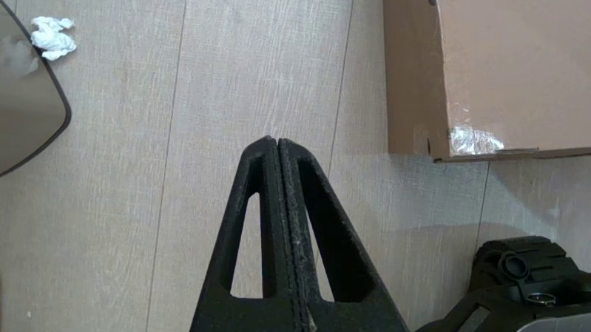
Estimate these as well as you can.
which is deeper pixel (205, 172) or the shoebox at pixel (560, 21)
Pixel (205, 172).

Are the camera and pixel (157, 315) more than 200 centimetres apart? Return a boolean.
False

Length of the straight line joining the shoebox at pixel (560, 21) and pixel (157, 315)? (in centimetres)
58.2 centimetres.

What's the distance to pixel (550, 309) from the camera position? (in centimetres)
42.2 centimetres.

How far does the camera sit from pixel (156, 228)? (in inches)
24.9 inches.

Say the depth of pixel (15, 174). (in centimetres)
60.3 centimetres.

